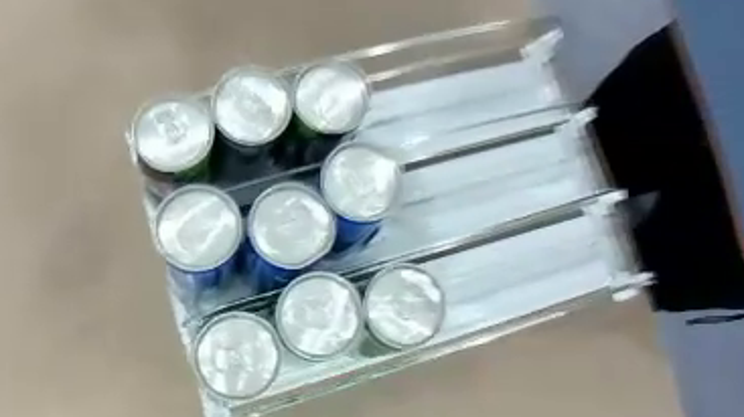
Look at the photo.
How far does the camera sit from the cans in centimetres? Tell me briefly.
About 42.7 centimeters from the camera.
Tell me if one of the cans would slide into a 3 centimeters opening without touching the sides.
No.
How far away from the viewer does the dispenser sit in centimetres? Tell me briefly.
About 60.3 centimeters from the camera.
